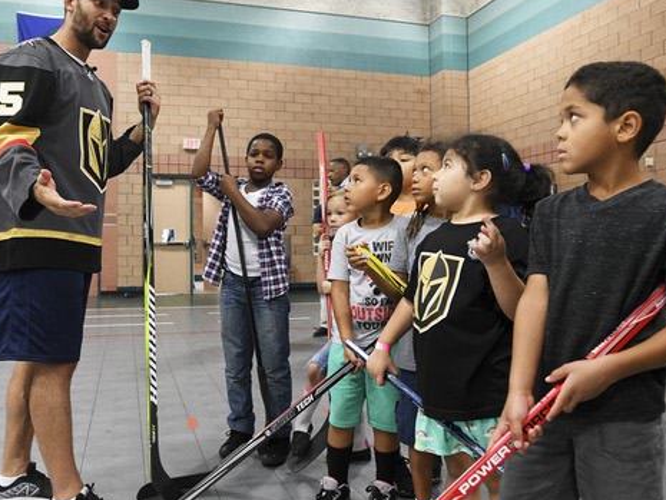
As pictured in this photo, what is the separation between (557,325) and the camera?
4.17 ft

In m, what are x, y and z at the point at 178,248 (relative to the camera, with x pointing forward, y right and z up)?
(10.90, -3.00, 0.03)

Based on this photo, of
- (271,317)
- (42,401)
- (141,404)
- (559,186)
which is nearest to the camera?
(42,401)

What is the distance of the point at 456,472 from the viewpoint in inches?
67.2

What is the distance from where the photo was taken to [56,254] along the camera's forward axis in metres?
1.92

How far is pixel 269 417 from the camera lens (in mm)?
2787

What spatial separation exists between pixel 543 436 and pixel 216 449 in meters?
1.98

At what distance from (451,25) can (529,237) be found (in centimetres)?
1137

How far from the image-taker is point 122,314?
7966 millimetres

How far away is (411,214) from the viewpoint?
7.96 feet

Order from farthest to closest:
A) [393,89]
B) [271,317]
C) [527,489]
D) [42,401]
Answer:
1. [393,89]
2. [271,317]
3. [42,401]
4. [527,489]

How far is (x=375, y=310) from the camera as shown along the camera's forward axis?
7.30ft

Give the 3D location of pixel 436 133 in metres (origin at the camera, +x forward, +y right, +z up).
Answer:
(11.96, 2.13, 2.41)

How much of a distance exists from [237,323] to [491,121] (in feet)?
31.0

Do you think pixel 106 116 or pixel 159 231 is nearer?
pixel 106 116

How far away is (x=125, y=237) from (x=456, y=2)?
8.07m

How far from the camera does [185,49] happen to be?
10690mm

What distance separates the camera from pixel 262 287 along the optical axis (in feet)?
9.24

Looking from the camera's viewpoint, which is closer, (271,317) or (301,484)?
(301,484)

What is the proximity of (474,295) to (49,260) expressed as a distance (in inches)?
55.0

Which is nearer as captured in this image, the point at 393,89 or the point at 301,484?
the point at 301,484

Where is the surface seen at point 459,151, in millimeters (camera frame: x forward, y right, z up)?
(1694, 368, 290)

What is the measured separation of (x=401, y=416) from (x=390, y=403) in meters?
0.07
